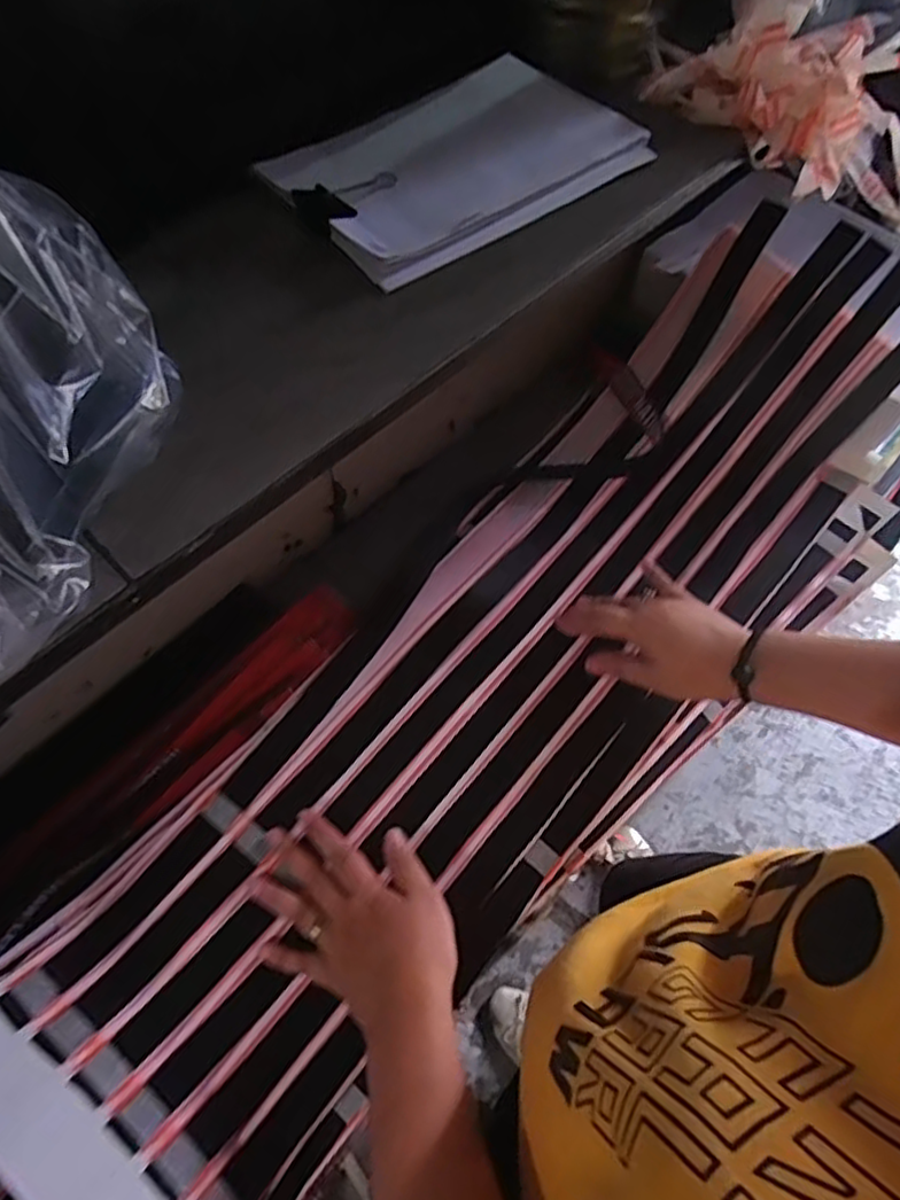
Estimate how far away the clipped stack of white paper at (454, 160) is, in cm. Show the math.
Endpoints: (254, 170), (653, 153)
Physical size ≈ 26.3 cm
Size in pixels = sqrt((653 - 254)^2 + (170 - 153)^2) = 399 px
Focal length ≈ 720 px
Distance from the camera = focal length * physical size / size in pixels = 720 * 26.3 / 399 = 47.5 cm
